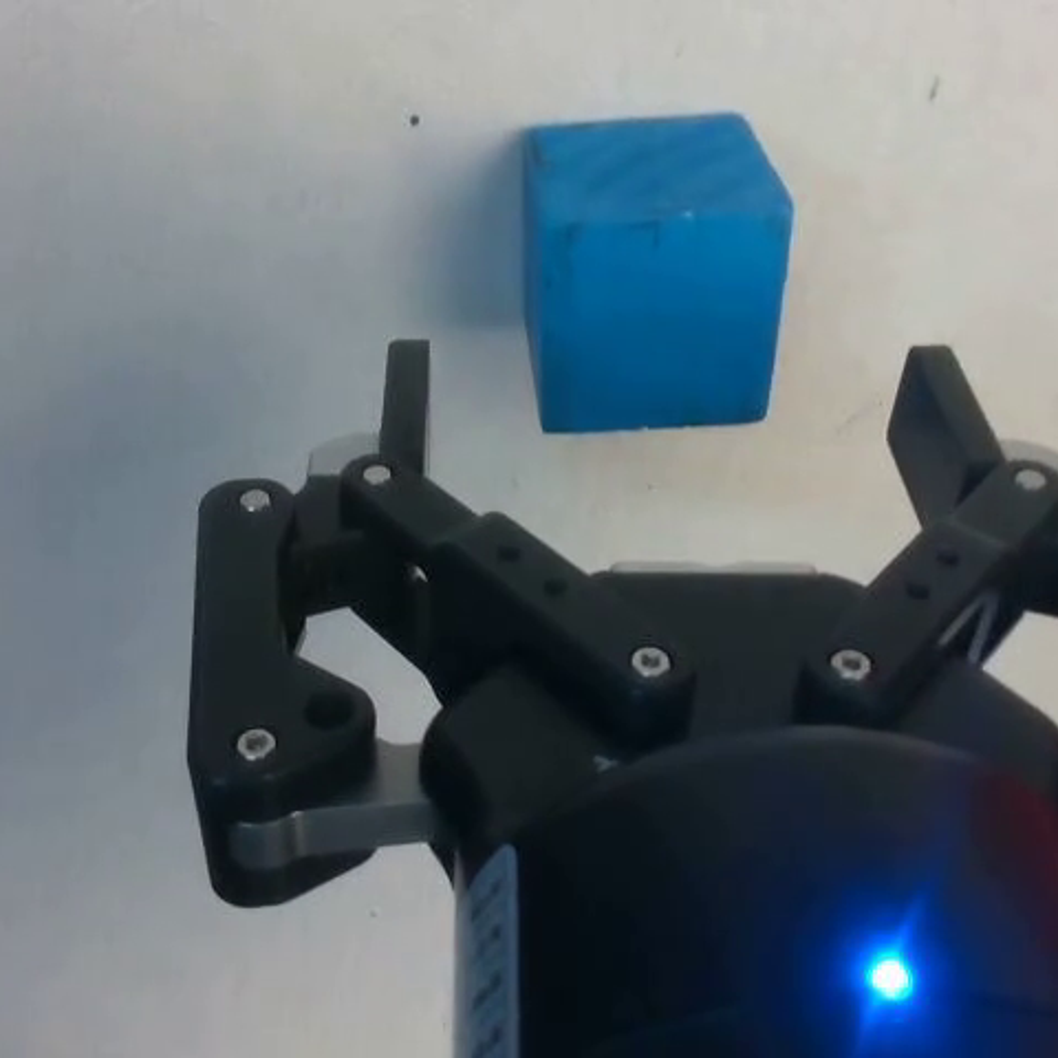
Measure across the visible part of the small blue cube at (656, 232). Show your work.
Real size ≈ 6.9 cm
Edges: (651, 121), (667, 427)
Apparent size = sqrt((667 - 651)^2 + (427 - 121)^2) = 306 px
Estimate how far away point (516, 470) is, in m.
0.37
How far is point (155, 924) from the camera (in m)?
0.49
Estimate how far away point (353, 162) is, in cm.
31.4
